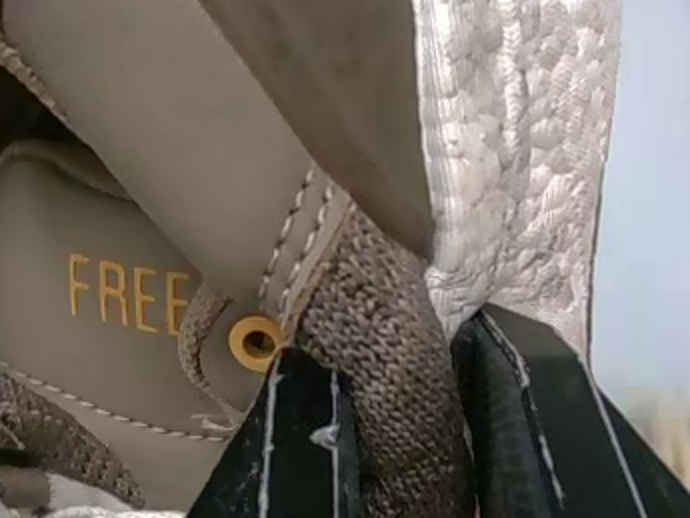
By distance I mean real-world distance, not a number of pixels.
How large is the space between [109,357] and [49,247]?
1.8 centimetres

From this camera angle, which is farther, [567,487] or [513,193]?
[513,193]

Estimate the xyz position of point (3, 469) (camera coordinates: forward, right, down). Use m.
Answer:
(0.127, -0.056, 0.035)

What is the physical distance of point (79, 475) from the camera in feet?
0.397

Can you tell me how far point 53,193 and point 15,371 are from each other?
0.029 metres

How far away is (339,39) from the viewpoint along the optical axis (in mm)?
79

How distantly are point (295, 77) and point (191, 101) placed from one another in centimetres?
1.0

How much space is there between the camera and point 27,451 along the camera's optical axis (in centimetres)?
12.4

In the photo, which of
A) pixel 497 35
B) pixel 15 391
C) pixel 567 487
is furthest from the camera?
pixel 15 391

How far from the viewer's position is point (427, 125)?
86 millimetres

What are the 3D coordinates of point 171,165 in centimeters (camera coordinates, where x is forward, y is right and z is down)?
(7.7, -1.7, -0.9)

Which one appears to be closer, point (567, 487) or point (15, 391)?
point (567, 487)

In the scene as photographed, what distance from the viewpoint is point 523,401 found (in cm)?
7.4

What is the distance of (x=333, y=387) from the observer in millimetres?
78

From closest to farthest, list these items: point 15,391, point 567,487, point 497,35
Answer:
1. point 567,487
2. point 497,35
3. point 15,391

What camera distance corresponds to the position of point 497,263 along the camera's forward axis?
9.6 cm

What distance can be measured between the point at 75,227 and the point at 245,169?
45mm

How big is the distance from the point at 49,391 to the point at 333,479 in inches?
2.60

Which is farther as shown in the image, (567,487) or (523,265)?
(523,265)

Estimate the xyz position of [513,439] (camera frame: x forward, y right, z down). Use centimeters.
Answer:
(7.5, 1.6, 1.7)

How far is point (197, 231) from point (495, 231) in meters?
0.036

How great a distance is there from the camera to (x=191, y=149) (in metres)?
0.076

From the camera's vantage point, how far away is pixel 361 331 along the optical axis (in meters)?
0.081
